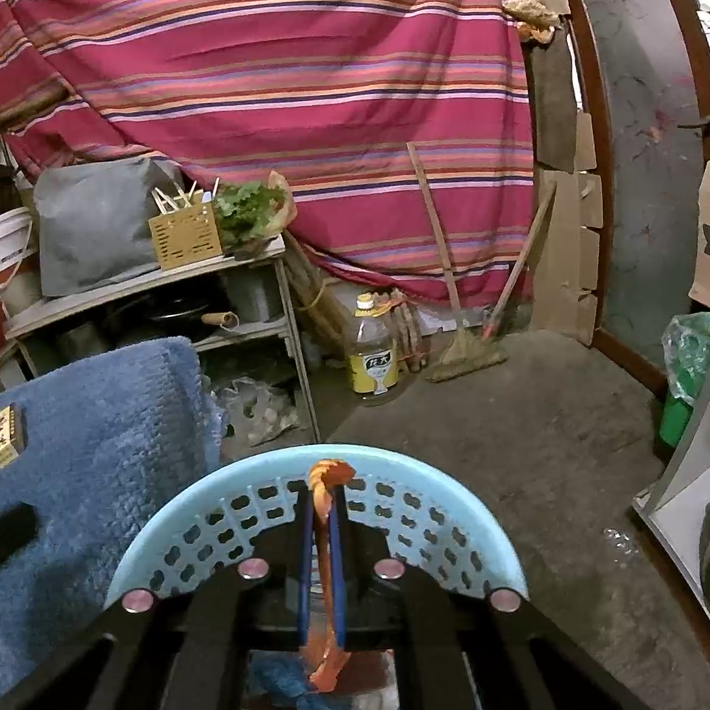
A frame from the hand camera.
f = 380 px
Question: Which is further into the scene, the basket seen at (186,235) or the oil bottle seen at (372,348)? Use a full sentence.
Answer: Of the pair the basket seen at (186,235) and the oil bottle seen at (372,348), the one farther out is the oil bottle.

